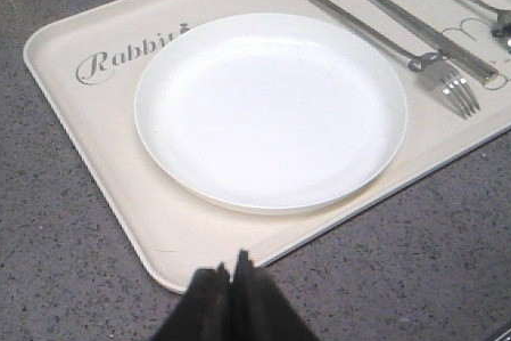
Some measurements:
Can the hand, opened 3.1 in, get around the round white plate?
Nope

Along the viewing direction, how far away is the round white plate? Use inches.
15.4 in

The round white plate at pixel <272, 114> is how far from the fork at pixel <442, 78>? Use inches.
4.9 in

